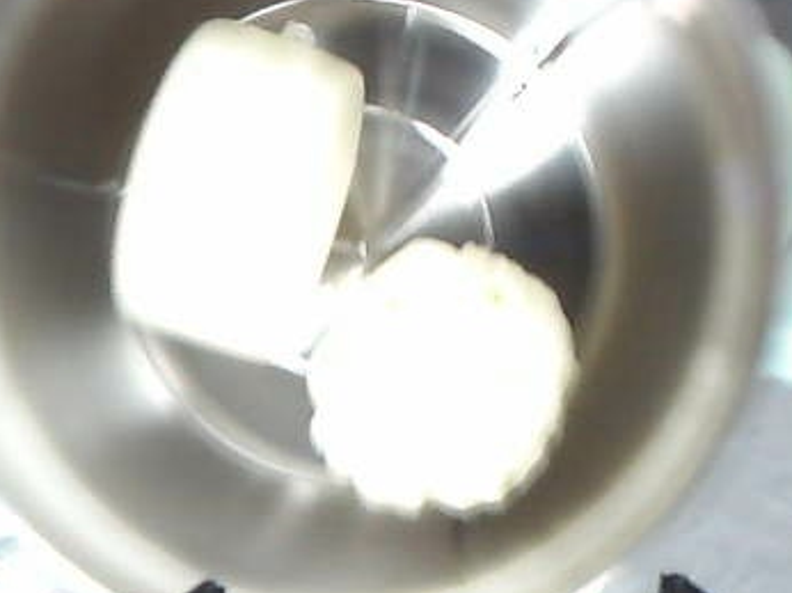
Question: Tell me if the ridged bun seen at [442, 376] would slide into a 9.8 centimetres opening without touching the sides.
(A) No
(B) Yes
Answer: B

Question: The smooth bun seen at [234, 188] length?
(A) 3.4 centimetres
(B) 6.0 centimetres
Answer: B

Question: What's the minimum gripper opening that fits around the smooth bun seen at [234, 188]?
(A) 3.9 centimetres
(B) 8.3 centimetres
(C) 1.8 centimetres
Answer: A

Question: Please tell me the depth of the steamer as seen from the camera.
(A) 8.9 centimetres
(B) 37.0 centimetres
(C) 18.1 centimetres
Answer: C

